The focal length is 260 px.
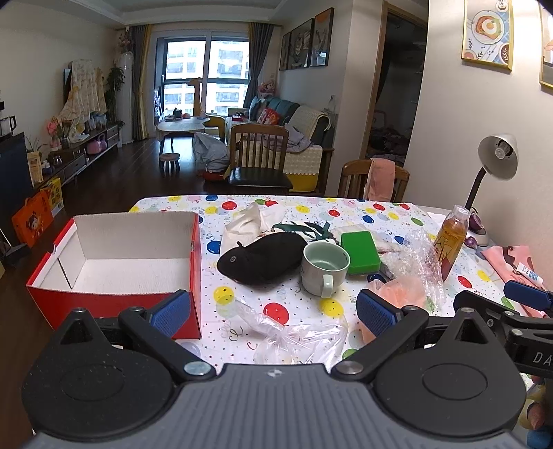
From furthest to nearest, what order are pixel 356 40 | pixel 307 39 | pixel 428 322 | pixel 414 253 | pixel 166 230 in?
pixel 307 39
pixel 356 40
pixel 414 253
pixel 166 230
pixel 428 322

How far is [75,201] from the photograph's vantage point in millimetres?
2091

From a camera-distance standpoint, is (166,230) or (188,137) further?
(188,137)

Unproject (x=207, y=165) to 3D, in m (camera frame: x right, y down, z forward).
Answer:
(-0.701, -0.679, 2.603)

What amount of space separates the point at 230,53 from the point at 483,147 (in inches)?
192.69

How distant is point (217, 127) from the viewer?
429.7 centimetres

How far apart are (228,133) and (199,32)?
232.6cm

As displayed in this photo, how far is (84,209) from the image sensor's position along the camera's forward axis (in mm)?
1984

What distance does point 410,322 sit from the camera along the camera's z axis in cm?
8.0

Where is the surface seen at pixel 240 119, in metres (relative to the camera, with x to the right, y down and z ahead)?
(-0.552, -1.796, 3.908)

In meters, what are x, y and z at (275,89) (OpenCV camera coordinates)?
(0.027, -2.549, 4.213)

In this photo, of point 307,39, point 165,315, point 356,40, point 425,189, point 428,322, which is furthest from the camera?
point 307,39

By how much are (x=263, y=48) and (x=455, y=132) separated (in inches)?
166.61

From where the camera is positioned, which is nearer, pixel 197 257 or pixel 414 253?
pixel 197 257

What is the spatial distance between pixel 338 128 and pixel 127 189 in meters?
2.193

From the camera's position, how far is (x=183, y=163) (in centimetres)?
315.8

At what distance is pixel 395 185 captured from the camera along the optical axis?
1.350 metres

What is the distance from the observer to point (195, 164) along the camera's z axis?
314.0 centimetres

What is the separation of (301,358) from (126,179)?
9.858ft

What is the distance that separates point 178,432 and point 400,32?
4.226m

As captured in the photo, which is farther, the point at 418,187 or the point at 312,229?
the point at 418,187

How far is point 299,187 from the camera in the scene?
2207 mm

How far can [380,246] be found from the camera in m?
0.605
